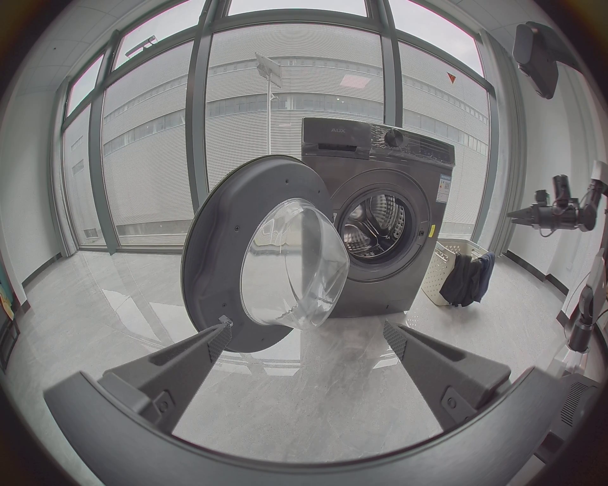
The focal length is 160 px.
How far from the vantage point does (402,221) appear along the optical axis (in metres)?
0.593

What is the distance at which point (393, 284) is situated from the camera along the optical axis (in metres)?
0.672

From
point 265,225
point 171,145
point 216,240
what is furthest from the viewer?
point 171,145

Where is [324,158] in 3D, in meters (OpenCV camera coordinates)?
(0.064, -0.257, 0.469)

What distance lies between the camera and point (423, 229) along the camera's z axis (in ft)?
1.867

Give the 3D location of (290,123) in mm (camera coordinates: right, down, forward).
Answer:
(-91, -855, 1017)

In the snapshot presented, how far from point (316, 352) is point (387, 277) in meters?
0.435

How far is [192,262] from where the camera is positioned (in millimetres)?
196

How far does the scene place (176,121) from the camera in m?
0.903

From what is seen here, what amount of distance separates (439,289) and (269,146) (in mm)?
1450

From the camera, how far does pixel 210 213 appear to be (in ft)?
0.654

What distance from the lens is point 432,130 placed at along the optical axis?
3.340 ft

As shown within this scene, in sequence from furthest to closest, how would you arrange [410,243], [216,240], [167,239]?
[167,239] > [410,243] > [216,240]

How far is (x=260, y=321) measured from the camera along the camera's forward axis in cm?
29.9

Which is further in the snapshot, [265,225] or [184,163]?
[184,163]

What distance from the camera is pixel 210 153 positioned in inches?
42.59

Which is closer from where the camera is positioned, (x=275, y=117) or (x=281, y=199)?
(x=281, y=199)

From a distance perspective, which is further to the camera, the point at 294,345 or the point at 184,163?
the point at 184,163

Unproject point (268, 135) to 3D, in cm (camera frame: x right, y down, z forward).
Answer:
(-25.1, -77.2, 104.4)

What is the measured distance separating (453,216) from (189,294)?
2178 mm

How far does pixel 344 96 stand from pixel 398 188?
3.208ft

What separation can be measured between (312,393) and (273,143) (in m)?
1.418

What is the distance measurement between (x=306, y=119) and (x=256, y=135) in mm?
829
